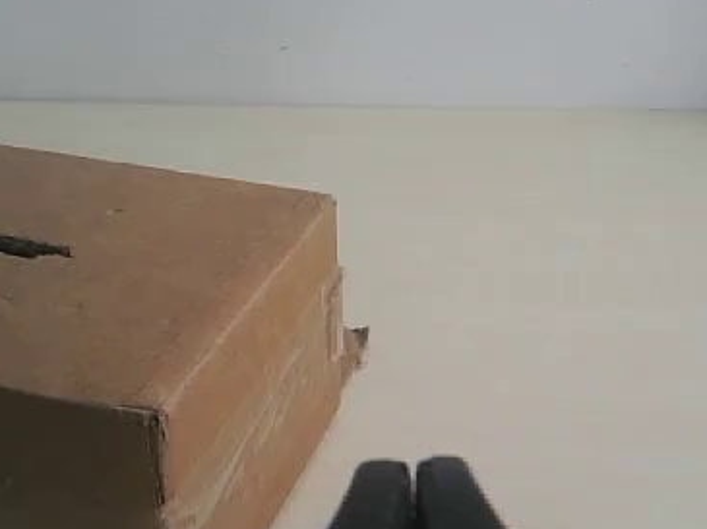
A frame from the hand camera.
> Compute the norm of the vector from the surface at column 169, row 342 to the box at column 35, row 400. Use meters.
0.039m
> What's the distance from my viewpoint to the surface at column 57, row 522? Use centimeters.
29.4cm
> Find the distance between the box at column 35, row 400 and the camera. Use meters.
0.269m
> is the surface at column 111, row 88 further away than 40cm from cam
yes
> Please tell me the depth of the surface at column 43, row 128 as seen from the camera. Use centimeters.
67.8cm
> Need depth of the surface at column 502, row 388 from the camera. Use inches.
16.6in
